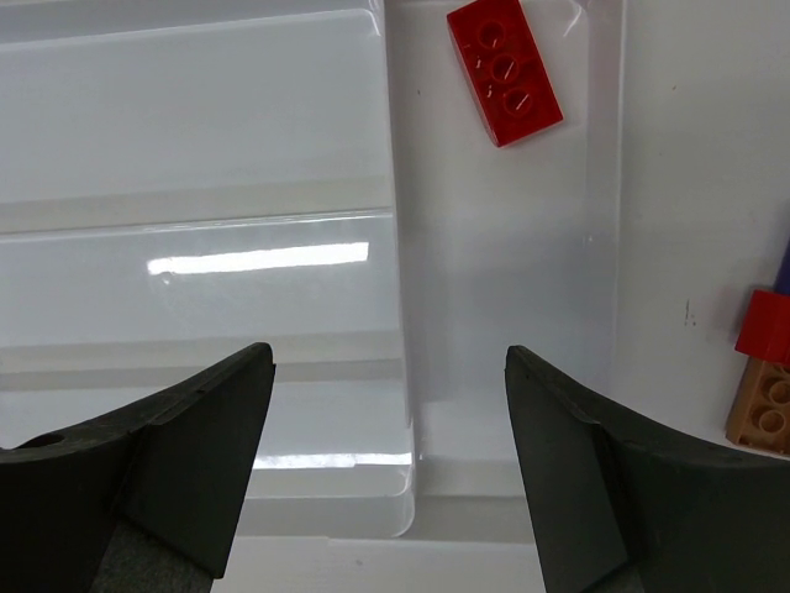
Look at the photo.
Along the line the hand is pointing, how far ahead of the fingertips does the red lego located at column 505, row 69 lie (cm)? Around 13.7 cm to go.
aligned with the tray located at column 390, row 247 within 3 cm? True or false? false
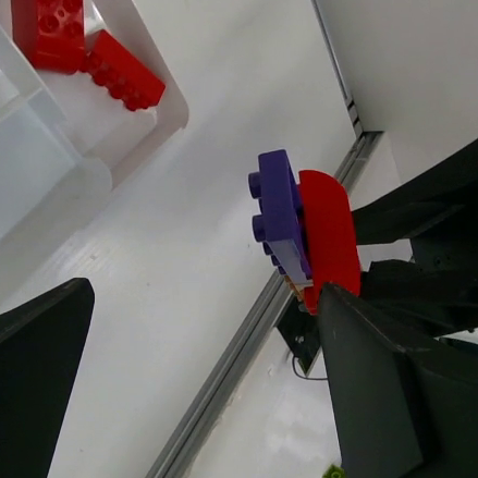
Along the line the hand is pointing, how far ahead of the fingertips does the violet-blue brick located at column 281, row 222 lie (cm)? Around 0.9 cm to go.
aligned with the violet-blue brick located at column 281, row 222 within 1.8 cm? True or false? false
